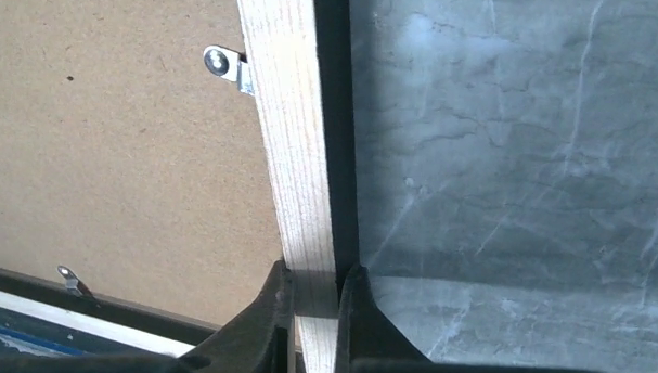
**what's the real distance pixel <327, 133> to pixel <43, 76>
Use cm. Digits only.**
9.8

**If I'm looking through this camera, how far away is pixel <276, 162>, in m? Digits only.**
0.116

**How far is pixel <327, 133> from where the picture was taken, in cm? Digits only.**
10.9

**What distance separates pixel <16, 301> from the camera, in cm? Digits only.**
23.2

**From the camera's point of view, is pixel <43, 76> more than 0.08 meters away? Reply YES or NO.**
YES.

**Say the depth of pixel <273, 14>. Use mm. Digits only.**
96

